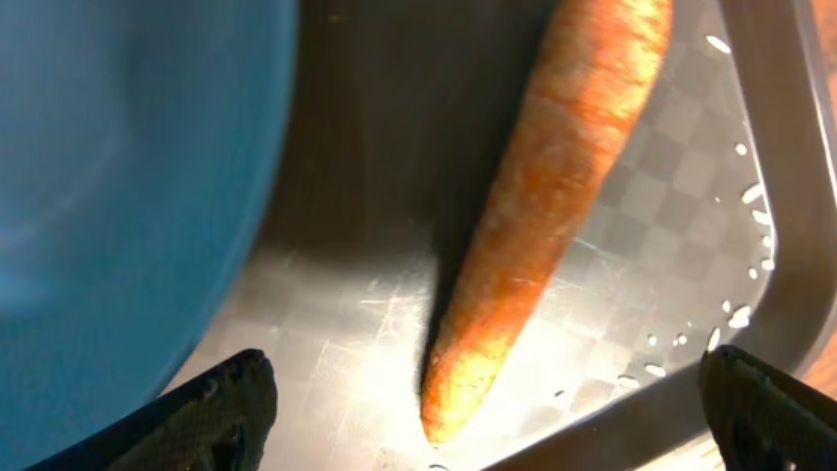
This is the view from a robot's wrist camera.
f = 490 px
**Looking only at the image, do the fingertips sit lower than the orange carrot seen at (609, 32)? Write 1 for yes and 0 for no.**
1.

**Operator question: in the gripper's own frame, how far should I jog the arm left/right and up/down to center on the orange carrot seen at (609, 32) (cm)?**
Aligning the claw with the orange carrot seen at (609, 32) in gripper coordinates takes 2.7 centimetres to the right and 5.9 centimetres up.

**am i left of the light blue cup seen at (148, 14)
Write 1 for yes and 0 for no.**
0

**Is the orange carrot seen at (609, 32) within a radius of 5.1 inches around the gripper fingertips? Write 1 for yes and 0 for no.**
1

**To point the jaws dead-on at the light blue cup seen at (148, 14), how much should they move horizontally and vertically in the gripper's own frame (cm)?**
It's 7.5 centimetres to the left and 6.2 centimetres up.

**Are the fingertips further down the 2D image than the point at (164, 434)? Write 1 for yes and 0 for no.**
0.

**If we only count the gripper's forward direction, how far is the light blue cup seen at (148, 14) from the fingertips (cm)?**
4.6 centimetres or so.

